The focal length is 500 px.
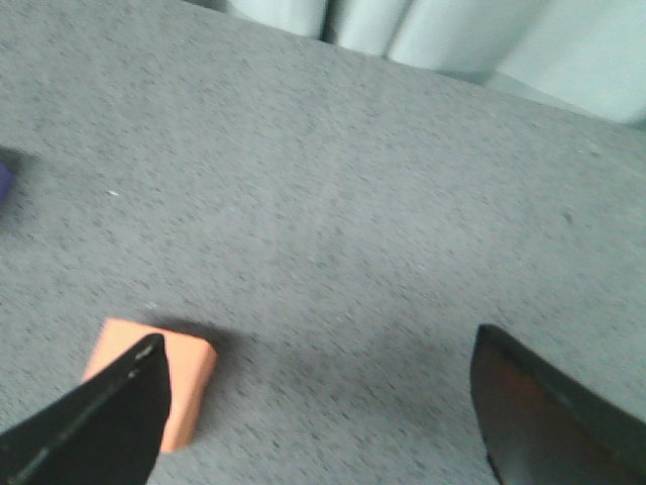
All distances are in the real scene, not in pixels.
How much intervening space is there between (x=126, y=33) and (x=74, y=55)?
0.154ft

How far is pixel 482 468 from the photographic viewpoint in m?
0.34

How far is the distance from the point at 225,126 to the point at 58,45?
0.512 ft

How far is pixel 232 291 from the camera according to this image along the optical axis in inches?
14.20

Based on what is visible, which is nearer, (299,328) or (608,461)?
(608,461)

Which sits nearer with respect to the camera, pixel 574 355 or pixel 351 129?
pixel 574 355

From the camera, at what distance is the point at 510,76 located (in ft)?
1.54

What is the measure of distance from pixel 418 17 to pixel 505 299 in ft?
0.77

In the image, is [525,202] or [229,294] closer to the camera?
[229,294]

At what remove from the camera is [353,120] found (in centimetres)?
42.9

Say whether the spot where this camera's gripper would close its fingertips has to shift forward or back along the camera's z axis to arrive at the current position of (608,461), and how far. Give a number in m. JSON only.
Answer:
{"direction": "back", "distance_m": 0.052}

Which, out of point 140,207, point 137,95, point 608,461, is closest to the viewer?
point 608,461

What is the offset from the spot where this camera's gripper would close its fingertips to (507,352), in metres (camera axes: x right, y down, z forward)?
(0.033, -0.008, -0.019)

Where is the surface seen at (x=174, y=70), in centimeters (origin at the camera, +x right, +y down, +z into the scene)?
(-12.3, -13.6, 42.4)

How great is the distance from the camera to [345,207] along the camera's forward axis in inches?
15.64

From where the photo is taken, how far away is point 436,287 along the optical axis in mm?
382

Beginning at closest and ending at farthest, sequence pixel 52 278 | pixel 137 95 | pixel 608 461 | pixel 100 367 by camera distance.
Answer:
pixel 608 461, pixel 100 367, pixel 52 278, pixel 137 95

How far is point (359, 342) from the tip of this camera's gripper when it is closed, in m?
0.25

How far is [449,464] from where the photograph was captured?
337 mm

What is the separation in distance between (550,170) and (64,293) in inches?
15.74

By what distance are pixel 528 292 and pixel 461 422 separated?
0.12 metres

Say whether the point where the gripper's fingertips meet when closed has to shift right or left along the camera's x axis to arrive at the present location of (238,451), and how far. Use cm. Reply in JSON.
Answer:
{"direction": "left", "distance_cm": 5.5}

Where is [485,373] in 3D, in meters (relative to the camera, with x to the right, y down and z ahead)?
(0.035, 0.030, 0.105)

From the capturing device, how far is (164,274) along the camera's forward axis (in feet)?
1.18

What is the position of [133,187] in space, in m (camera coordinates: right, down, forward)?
(-0.141, -0.033, 0.380)

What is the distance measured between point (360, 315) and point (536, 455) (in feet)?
0.93

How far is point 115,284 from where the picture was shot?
1.153 ft
